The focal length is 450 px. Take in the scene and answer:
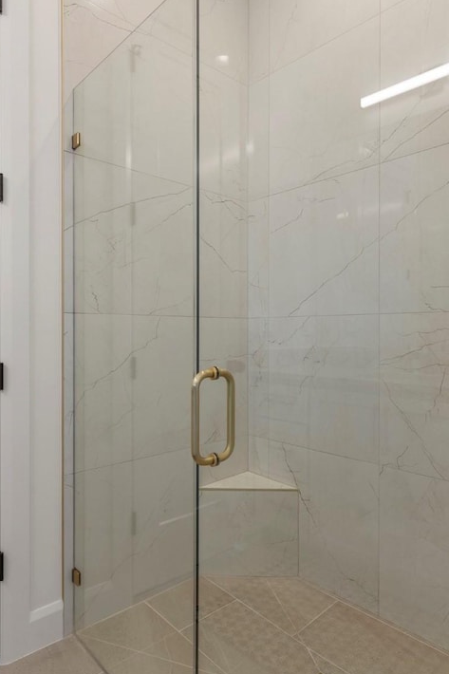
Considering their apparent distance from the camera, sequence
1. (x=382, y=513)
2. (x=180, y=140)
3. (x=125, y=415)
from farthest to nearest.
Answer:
(x=125, y=415) > (x=180, y=140) > (x=382, y=513)

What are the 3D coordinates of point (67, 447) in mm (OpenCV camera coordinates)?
(-561, 397, 1677)

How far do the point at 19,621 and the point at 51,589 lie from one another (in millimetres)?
122

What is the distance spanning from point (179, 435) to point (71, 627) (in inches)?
42.2

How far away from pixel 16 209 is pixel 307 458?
4.04 feet

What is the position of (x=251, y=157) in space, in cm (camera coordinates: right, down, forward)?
(6, -41, 102)

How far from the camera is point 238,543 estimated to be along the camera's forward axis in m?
1.03

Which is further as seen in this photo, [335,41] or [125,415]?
[125,415]

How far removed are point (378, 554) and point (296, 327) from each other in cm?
50

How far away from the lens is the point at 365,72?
34.5 inches

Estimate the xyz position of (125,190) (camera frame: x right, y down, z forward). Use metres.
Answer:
(-0.29, -0.44, 1.37)

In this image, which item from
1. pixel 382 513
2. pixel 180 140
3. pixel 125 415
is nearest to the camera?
pixel 382 513

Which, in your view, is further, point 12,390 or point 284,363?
point 12,390

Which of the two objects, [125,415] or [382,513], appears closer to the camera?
[382,513]

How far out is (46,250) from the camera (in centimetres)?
162

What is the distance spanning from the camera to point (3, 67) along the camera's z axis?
4.93ft

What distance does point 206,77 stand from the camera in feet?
3.30

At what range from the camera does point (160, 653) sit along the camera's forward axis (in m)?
1.19

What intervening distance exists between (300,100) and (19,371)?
1206 millimetres

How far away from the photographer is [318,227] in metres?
0.97

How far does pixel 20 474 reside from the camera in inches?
61.3

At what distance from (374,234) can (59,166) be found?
123cm

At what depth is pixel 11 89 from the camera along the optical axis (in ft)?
4.98
